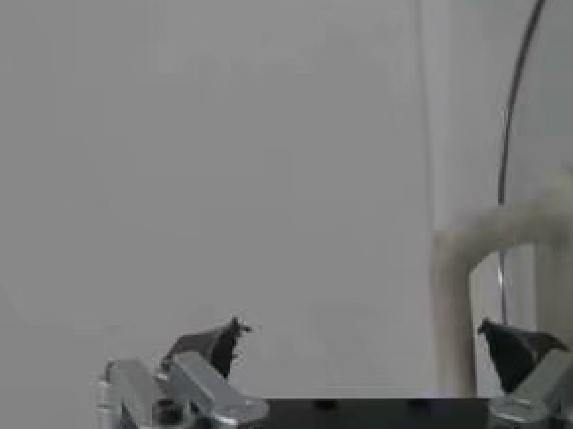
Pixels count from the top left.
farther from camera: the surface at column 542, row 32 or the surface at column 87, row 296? surface at column 87, row 296
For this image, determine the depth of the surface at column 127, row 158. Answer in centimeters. 53.5
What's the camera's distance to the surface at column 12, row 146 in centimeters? 52.9
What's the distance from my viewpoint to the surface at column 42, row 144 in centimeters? 53.0
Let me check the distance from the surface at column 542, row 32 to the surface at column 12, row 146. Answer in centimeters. 41.9
